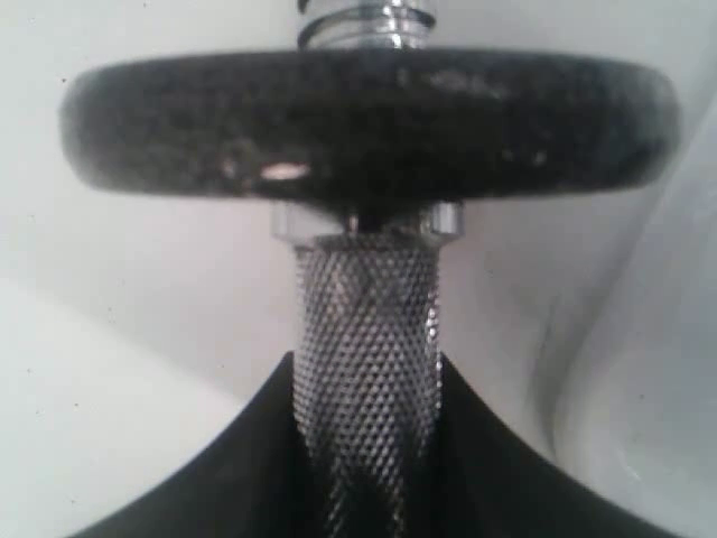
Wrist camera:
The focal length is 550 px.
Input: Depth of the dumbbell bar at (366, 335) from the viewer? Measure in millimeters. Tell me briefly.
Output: About 84 millimeters from the camera.
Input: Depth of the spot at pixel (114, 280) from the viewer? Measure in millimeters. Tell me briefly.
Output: About 160 millimeters from the camera.
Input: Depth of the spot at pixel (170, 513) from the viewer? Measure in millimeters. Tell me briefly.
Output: About 66 millimeters from the camera.
